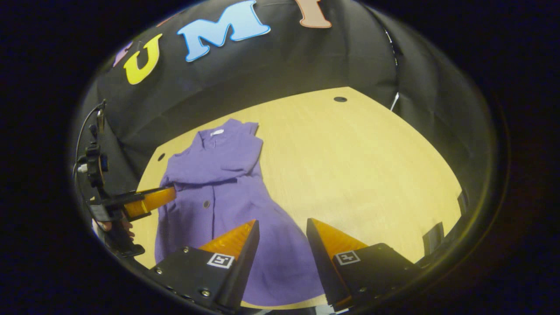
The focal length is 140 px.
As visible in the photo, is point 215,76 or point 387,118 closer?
point 387,118

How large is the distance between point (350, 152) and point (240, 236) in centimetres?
29.4

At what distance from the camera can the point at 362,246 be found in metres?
0.075

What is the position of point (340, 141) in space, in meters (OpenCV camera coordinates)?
(0.151, -0.057, 0.331)

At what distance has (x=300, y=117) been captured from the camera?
1.478 feet

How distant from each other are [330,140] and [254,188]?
230mm

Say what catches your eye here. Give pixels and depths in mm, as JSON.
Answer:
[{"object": "tabletop", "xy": [358, 166], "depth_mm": 267}]

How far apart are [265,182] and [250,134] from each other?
6.91 inches

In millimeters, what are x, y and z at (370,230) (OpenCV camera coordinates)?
(151, 131, 174)

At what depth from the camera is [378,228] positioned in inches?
6.69

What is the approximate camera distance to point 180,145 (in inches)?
21.27

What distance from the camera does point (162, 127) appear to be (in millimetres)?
536

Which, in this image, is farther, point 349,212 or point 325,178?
point 325,178

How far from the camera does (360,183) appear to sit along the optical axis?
0.788 feet

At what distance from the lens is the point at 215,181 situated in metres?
0.279

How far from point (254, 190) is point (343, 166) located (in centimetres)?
18.9

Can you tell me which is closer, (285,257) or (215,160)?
(285,257)

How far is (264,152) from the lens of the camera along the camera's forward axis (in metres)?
0.370
